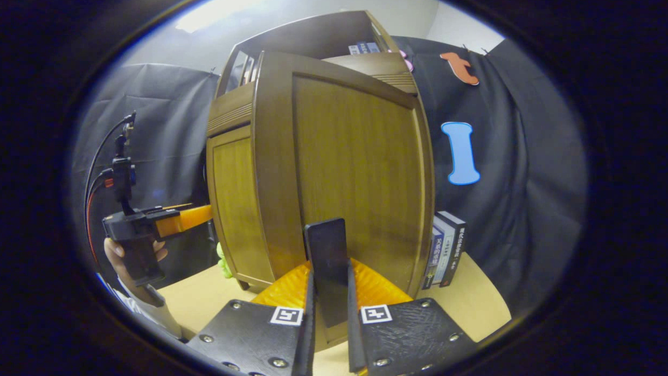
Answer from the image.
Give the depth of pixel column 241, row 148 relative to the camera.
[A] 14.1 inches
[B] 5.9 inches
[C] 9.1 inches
A

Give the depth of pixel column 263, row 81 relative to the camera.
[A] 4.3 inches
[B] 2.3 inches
A

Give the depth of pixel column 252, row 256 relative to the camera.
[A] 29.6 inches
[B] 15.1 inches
B

